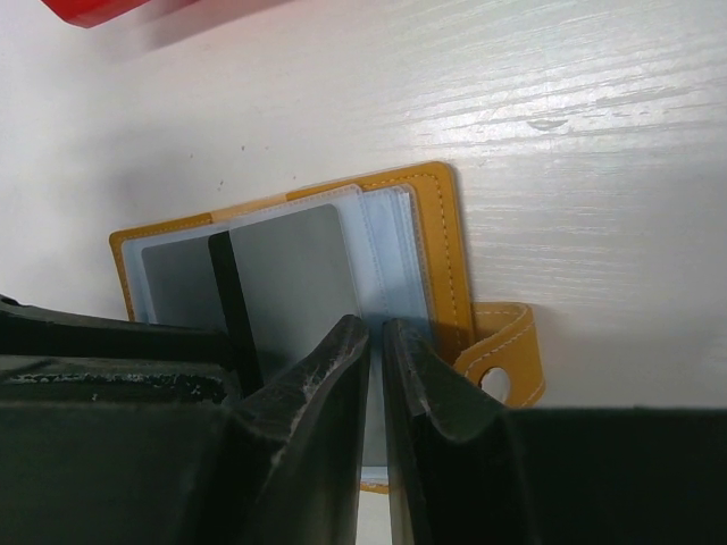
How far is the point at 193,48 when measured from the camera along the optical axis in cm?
18.8

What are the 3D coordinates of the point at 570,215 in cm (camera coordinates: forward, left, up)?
(12.5, -5.4, 1.5)

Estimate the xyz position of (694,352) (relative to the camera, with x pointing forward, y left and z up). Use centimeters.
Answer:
(11.4, -8.0, -1.9)

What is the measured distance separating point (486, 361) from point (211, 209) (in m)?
0.13

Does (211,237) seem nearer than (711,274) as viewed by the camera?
No

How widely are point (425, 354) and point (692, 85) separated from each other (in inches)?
3.37

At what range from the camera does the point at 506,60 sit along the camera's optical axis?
0.418 ft

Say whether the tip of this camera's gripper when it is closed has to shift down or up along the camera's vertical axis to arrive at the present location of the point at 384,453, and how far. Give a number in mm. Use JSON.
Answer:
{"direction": "down", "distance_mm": 44}

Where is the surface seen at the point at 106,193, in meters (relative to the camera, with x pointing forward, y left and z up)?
(0.232, 0.120, 0.037)

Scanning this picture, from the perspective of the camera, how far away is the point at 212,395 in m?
0.15

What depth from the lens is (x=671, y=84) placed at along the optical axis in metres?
0.11

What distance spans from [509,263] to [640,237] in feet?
0.11

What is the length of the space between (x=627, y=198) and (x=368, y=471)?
0.12 metres

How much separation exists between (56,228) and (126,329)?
0.398 ft

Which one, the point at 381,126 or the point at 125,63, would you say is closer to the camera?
the point at 381,126

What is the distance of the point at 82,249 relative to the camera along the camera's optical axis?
25.0 centimetres

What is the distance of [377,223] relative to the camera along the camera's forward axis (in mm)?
149

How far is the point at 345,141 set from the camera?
158mm

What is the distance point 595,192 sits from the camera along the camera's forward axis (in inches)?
4.76

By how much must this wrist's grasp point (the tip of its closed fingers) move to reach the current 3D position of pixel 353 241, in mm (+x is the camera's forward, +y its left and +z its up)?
(5, 7, 27)

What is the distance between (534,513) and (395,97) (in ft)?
0.44

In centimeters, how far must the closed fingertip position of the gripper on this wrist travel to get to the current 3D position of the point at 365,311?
0.9

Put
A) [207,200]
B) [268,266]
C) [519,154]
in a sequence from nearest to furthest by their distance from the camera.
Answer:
[519,154] → [268,266] → [207,200]

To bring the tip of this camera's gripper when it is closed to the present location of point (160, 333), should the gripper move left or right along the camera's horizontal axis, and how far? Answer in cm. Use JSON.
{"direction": "left", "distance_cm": 7.7}

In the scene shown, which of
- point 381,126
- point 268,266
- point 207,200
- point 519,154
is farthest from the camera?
point 207,200

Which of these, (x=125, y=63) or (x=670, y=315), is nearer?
(x=670, y=315)

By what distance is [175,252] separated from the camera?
197 millimetres
